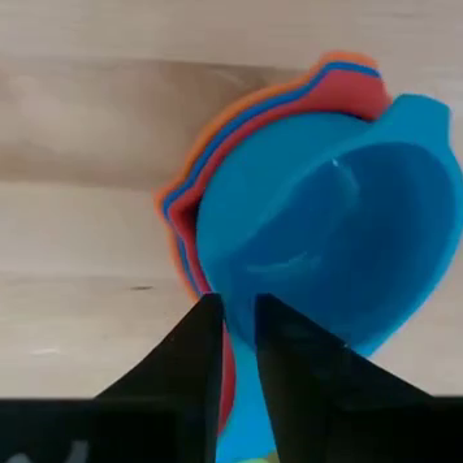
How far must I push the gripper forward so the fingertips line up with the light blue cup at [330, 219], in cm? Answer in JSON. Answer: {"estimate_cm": 3.3}
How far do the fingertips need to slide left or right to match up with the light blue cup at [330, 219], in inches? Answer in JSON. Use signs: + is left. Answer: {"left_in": -1.2}
